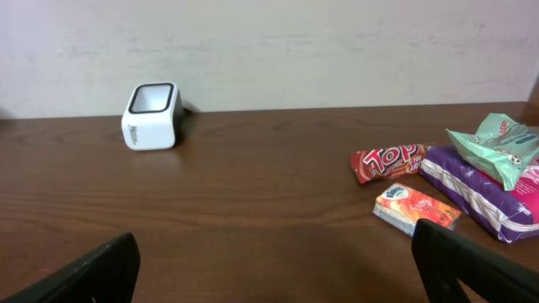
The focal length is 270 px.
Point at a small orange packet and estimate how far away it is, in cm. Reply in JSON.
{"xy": [402, 205], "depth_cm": 29.8}
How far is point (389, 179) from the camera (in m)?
0.385
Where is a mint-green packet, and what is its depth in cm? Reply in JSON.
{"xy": [498, 150], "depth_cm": 29.1}
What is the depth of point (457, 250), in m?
0.073
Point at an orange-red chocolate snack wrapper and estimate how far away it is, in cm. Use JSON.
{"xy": [379, 163], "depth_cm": 36.1}
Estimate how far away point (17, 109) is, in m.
0.611
